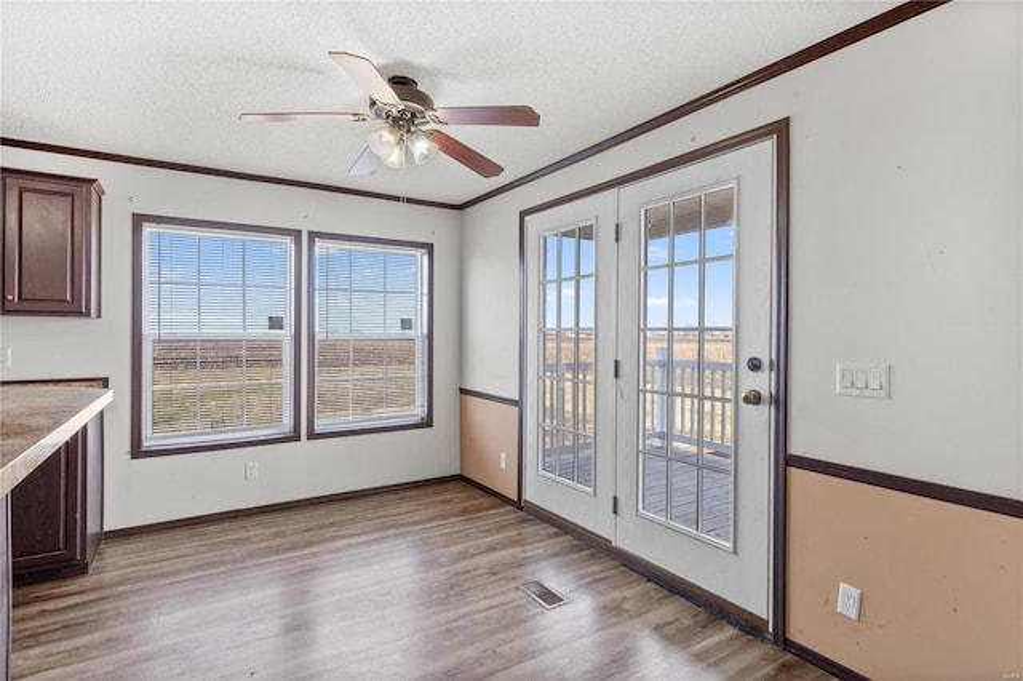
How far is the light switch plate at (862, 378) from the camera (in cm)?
210.5
